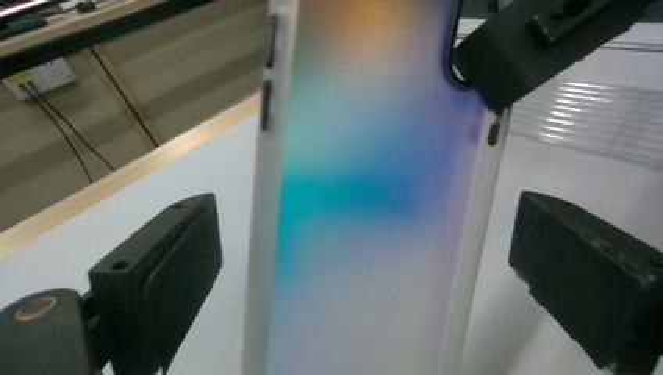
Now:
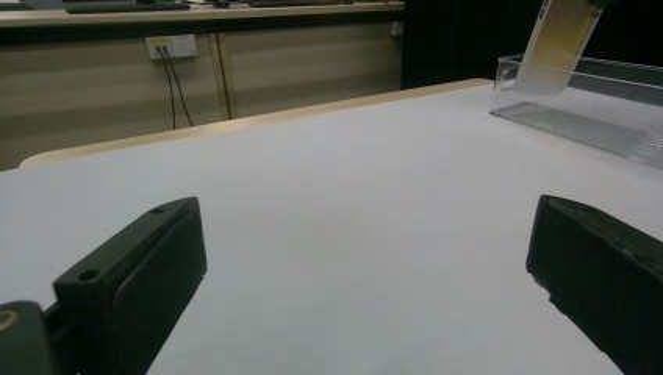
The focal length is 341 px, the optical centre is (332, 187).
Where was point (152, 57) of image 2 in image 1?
[21, 98]
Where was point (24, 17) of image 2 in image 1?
out of view
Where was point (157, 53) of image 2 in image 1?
[24, 93]
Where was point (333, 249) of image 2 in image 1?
out of view
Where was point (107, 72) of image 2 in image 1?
out of view
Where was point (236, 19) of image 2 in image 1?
[108, 23]
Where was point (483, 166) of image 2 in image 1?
hidden
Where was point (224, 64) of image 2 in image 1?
[116, 79]
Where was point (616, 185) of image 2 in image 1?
hidden
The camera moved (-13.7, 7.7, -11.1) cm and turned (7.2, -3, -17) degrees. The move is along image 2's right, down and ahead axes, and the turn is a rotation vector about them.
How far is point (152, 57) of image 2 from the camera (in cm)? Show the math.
In image 1: (21, 98)
Lens distortion: small
Without the rotation = (21, 98) rotated by (-7.2, 3, 17) degrees = (93, 68)
Disparity in x = 93 − 152 = -59 px
Pixels from centre = 93 − 332 = -239 px
Depth = (focal length × move right − pixels from centre × move ahead) / disparity = (341 × (-13.7) − (-239) × (-11.1)) / (-59) = (-4671.7 − 2652.9) / (-59) = -7324.6 / (-59) = 124.1 cm
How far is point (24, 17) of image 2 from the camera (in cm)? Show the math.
In image 1: out of view, so can't triangulate
Depth ≈ 103.1 cm
